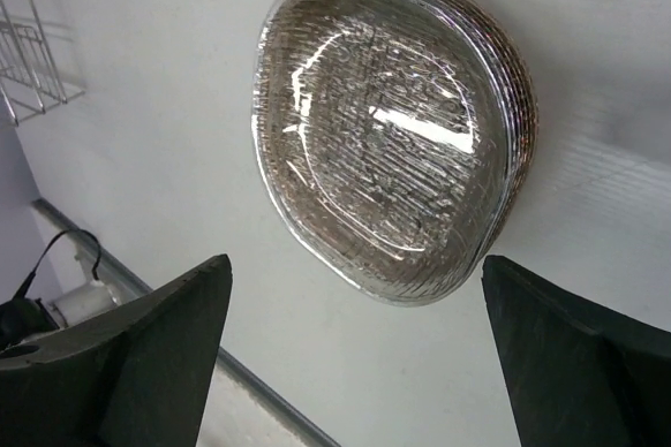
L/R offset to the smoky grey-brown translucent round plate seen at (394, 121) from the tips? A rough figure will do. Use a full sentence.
The left/right displacement of the smoky grey-brown translucent round plate seen at (394, 121) relative to the tool tip is 0.02 meters right.
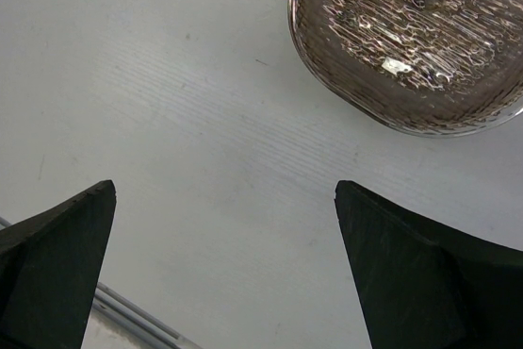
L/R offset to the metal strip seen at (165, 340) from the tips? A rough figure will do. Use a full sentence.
The left/right displacement of the metal strip seen at (165, 340) relative to the tool tip is 0.06 meters left.
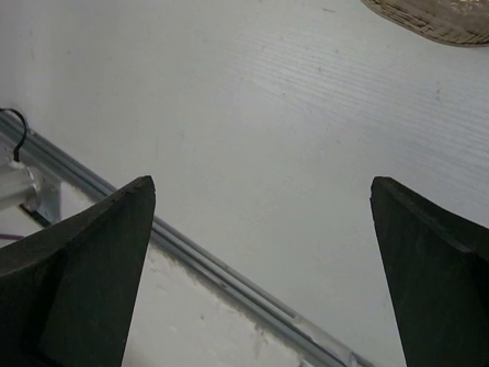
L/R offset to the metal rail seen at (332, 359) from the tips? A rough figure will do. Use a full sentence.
The left/right displacement of the metal rail seen at (332, 359) relative to the tool tip is 0.06 meters right.
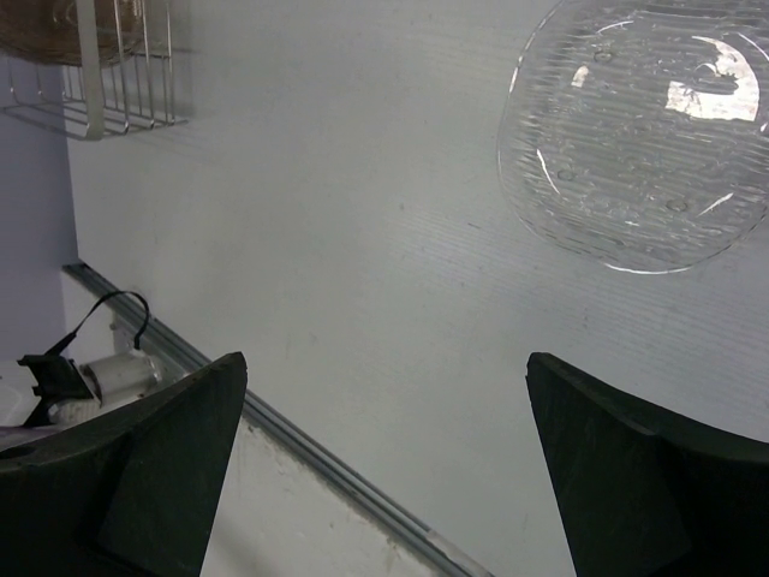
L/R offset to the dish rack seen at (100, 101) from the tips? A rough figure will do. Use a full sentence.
The left/right displacement of the dish rack seen at (100, 101) relative to the tool tip is 0.25 meters left.
